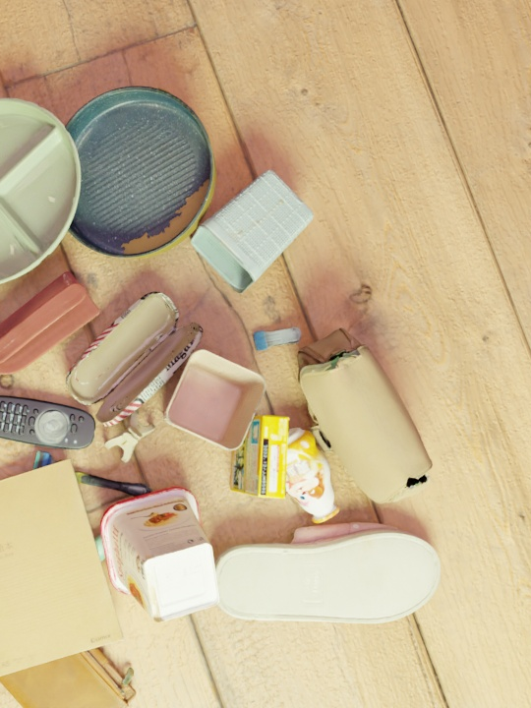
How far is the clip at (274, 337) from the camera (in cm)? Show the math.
Opposite edges: (253, 342), (301, 334)
Physical size ≈ 5.9 cm
Apparent size = √((301 − 253)² + (342 − 334)²) = 49 px
Focal length ≈ 900 px
Depth = focal length × physical size ÷ apparent size = 900 × 5.9 ÷ 49 = 108.4 cm
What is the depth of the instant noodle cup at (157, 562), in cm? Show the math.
Opposite edges: (137, 496), (179, 618)
Physical size ≈ 14.0 cm
Apparent size = √((179 − 137)² + (618 − 496)²) = 129 px
Depth = focal length × physical size ÷ apparent size = 900 × 14.0 ÷ 129 = 97.7 cm
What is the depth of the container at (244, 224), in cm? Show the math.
Opposite edges: (212, 268), (291, 189)
Physical size ≈ 13.2 cm
Apparent size = √((291 − 212)² + (268 − 189)²) = 112 px
Depth = focal length × physical size ÷ apparent size = 900 × 13.2 ÷ 112 = 106.1 cm
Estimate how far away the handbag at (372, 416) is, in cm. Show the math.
Opposite edges: (314, 342), (403, 497)
Physical size ≈ 20.2 cm
Apparent size = √((403 − 314)² + (497 − 342)²) = 179 px
Depth = focal length × physical size ÷ apparent size = 900 × 20.2 ÷ 179 = 101.6 cm
